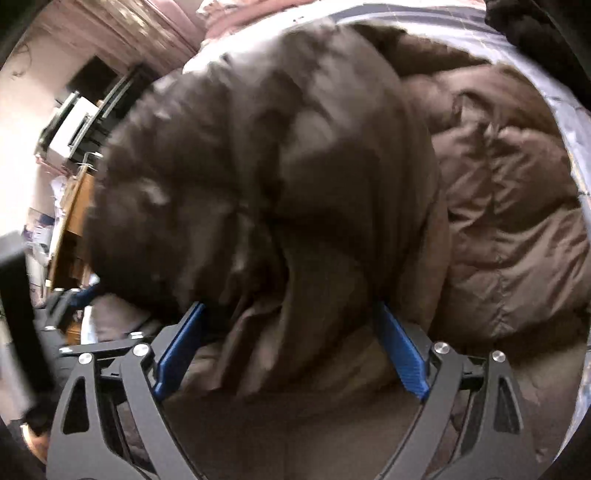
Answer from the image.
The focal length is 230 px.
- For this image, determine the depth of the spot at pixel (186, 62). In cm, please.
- 102.3cm or so.
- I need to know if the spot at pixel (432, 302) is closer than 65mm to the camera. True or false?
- False
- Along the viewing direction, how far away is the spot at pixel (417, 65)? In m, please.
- I'd say 0.129m.
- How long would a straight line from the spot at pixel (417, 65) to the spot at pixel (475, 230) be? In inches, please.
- Roughly 6.1in in a straight line.
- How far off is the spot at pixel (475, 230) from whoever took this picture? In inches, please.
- 3.4in.
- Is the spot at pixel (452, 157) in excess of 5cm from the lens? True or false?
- True
